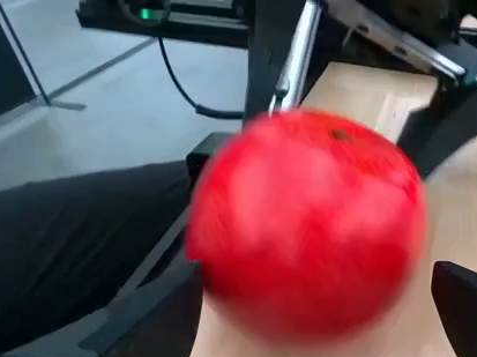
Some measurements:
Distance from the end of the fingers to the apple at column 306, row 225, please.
2.1 cm.

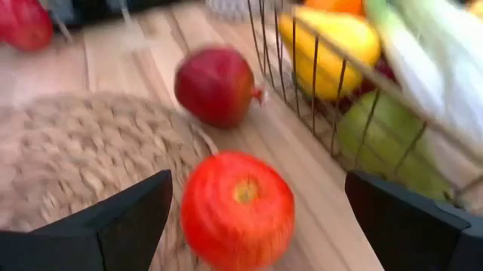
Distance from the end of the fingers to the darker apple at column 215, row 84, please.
13.1 cm.

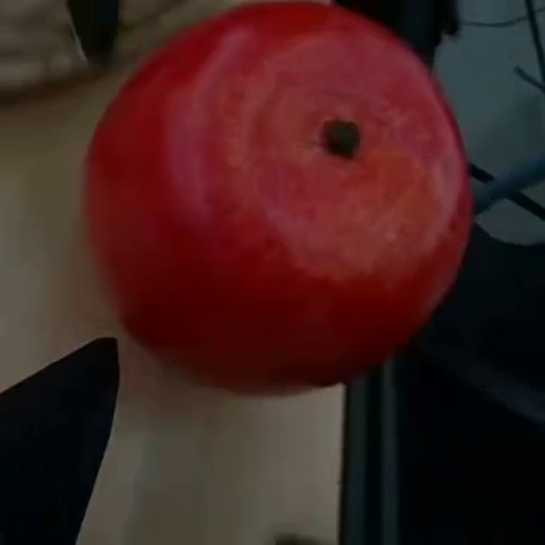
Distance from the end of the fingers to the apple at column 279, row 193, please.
4.4 cm.

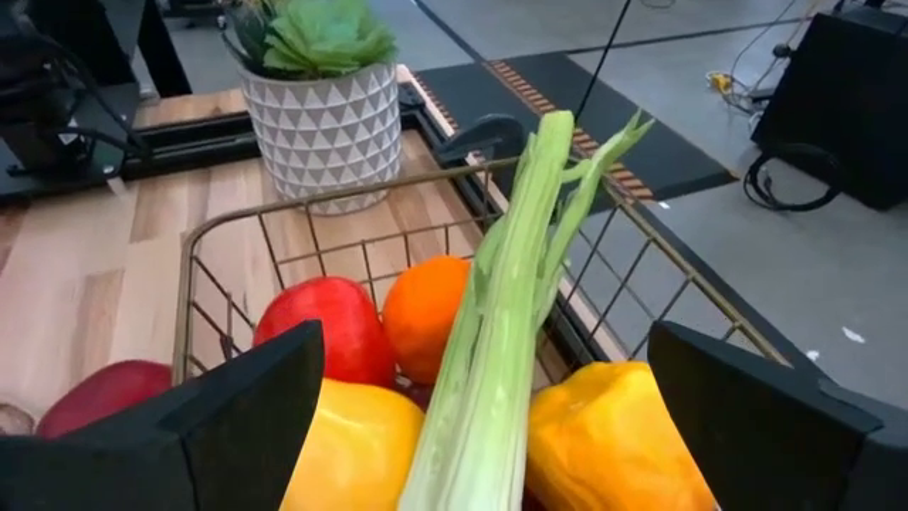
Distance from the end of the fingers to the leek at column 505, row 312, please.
7.8 cm.

